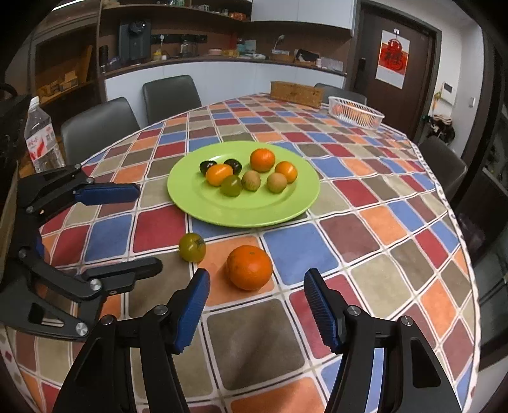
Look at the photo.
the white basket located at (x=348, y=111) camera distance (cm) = 65
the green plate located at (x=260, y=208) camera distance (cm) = 24
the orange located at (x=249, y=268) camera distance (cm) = 15
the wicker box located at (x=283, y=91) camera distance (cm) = 80
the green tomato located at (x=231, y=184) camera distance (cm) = 24
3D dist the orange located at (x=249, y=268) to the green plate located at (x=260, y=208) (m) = 0.10
